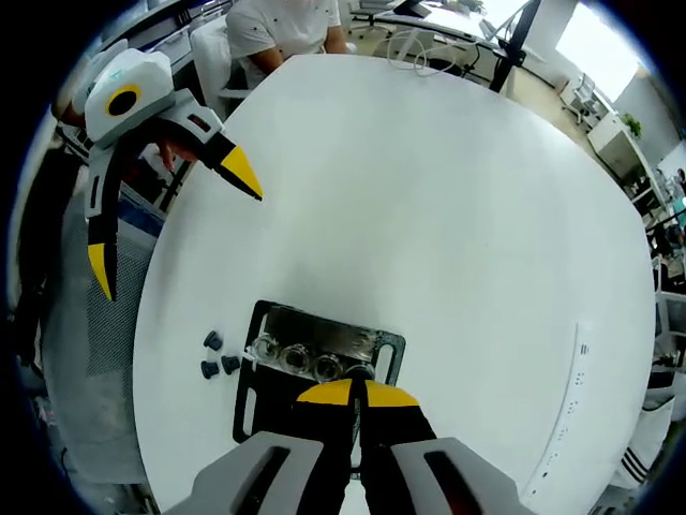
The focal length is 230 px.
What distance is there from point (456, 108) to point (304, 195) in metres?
0.288

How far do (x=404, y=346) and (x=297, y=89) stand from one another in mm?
401

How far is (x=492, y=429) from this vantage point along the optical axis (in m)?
0.162

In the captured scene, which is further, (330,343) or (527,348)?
(527,348)

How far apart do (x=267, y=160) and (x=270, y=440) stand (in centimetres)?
27.4

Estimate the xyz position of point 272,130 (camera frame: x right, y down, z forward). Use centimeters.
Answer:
(-11.1, -19.1, 25.1)

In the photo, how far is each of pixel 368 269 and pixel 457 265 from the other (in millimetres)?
88

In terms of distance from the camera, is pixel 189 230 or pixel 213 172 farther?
pixel 213 172

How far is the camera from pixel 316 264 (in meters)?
0.205

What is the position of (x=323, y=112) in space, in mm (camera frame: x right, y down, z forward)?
(-44, -223, 260)

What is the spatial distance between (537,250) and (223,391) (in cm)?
38.2

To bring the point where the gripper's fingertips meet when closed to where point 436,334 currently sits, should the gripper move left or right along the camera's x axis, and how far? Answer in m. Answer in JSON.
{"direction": "right", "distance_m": 0.070}

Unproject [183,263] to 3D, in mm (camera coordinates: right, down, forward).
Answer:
(-194, -9, 205)

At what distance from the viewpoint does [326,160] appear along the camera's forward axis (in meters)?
0.235

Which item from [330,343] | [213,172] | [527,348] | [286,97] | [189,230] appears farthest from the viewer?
[286,97]

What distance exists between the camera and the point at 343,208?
8.64 inches

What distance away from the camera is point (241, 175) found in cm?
15.0

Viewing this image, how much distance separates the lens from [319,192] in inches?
8.83

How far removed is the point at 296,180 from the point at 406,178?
121 millimetres

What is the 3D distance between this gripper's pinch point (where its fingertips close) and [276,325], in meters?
0.068

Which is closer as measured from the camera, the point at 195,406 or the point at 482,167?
the point at 195,406

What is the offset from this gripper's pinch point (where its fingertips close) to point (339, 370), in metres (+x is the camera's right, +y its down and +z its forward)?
(-0.014, 0.003, 0.012)

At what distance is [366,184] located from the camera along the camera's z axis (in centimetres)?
22.7

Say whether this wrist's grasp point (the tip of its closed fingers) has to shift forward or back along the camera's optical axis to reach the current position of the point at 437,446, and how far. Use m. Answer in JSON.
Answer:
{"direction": "back", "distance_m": 0.076}

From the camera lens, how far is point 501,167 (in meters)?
0.241

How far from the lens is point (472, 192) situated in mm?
228

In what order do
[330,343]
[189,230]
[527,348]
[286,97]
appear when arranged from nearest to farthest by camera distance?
1. [330,343]
2. [527,348]
3. [189,230]
4. [286,97]
